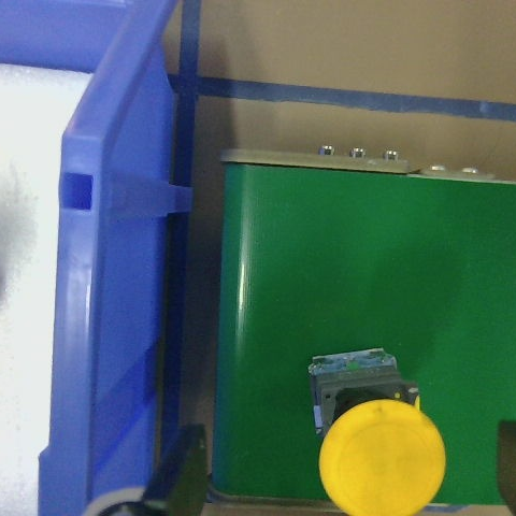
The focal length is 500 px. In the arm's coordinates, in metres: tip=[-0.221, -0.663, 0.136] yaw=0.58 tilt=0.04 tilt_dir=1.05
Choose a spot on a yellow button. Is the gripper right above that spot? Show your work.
Yellow button: at (378, 449)
Going straight down, the gripper lands at: (347, 438)
Error right in the image ≈ 0.009 m
Error up in the image ≈ -0.002 m
Image right, in the arm's axes = (cos(yaw), sin(yaw)) = (cos(0.58), sin(0.58)) = (0.836, 0.548)
Image up, in the arm's axes = (-sin(yaw), cos(yaw)) = (-0.548, 0.836)
Move = error right × image right + error up × image up = 0.009 × (0.836, 0.548) + (-0.002) × (-0.548, 0.836) = (0.009, 0.003) m
New position = tip + move = (-0.221, -0.663) + (0.009, 0.003) = (-0.212, -0.660) m
Distance to move = √(0.009² + 0.003²) = 0.009 m
Lined up (within 0.02 m)? 0.009 < 0.02, so yes
